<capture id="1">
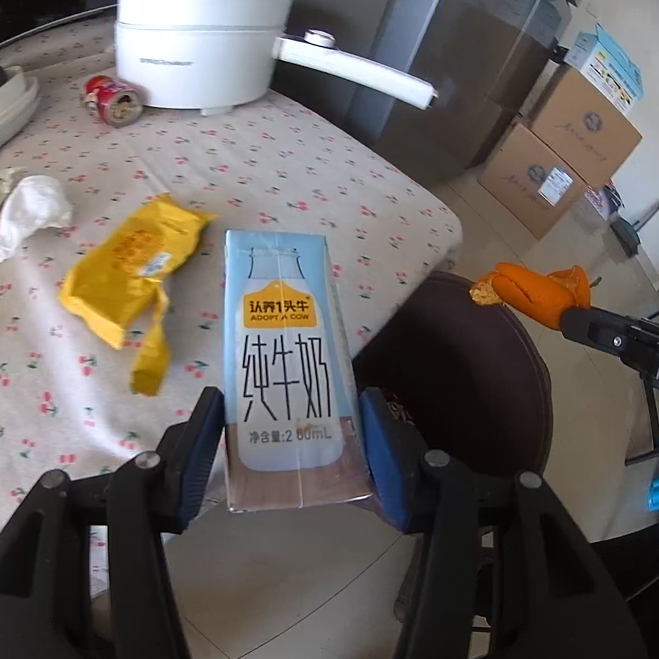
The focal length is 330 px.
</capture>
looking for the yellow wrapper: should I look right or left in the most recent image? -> Left
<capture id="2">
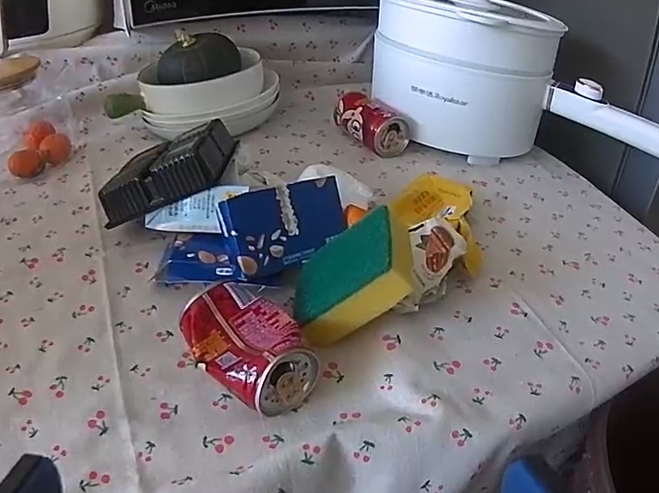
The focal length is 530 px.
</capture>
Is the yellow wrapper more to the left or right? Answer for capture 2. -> Right
